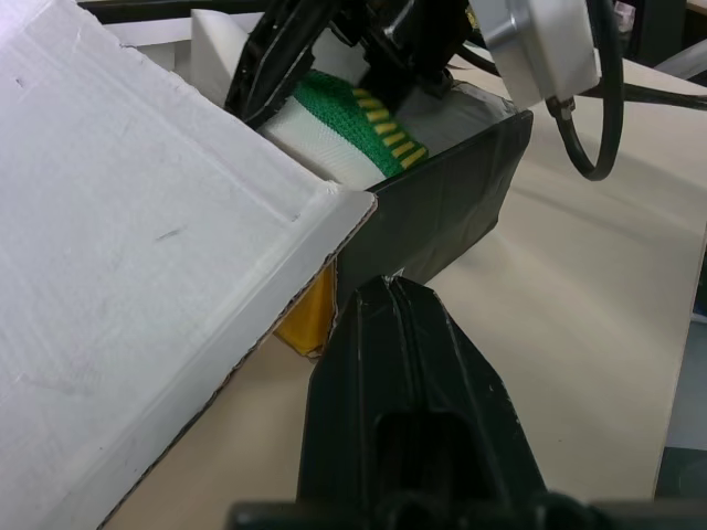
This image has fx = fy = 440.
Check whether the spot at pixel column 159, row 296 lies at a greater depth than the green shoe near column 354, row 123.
No
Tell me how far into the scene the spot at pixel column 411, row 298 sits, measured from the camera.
8.1 cm
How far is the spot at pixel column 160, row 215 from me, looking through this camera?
11.1 cm
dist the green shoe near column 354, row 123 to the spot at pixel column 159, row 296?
9.0 cm
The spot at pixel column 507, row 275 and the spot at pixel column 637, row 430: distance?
8.6 cm
